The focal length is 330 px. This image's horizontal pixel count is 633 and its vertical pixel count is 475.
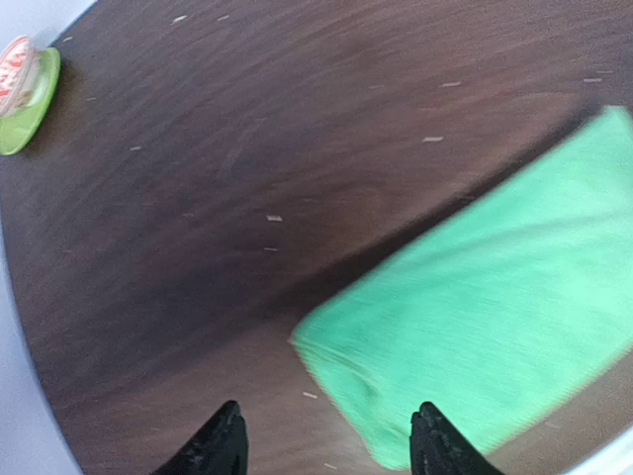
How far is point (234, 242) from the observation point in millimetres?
233

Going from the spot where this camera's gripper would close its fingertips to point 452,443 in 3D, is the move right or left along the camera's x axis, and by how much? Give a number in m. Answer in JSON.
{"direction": "right", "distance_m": 0.029}

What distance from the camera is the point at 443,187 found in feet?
0.685

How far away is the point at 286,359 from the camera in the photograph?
22.1cm

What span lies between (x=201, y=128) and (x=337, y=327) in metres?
0.185

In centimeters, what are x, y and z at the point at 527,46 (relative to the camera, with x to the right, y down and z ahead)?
(16.3, -16.2, 20.0)

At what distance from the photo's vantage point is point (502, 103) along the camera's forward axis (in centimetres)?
20.3

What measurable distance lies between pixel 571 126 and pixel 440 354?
0.195 m

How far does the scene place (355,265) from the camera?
0.711 ft

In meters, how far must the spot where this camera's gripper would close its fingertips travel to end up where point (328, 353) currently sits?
0.118

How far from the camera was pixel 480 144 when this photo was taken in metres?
0.205

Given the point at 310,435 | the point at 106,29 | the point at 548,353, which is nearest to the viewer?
the point at 548,353

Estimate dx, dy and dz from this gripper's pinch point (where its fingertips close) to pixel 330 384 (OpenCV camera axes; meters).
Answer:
(0.003, 0.038, 0.116)

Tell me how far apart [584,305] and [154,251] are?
0.325 metres

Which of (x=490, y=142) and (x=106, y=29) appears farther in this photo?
(x=106, y=29)

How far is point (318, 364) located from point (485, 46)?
10.52 inches

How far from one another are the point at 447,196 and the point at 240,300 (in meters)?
0.159

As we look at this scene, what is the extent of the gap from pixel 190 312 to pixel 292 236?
0.099 m

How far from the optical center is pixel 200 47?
25.0cm

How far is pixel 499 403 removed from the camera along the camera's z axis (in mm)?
188

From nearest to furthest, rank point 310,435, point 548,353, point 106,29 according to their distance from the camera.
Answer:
point 548,353, point 310,435, point 106,29

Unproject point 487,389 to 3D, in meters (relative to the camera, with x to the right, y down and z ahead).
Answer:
(0.108, 0.095, 0.190)

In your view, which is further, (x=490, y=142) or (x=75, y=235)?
(x=75, y=235)

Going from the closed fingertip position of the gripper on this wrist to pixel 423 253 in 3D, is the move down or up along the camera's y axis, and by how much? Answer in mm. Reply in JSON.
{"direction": "up", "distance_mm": 49}

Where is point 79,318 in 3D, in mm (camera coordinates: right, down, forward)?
(-240, 69, 260)

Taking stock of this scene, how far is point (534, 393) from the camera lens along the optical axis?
7.23 inches

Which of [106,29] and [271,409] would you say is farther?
[106,29]
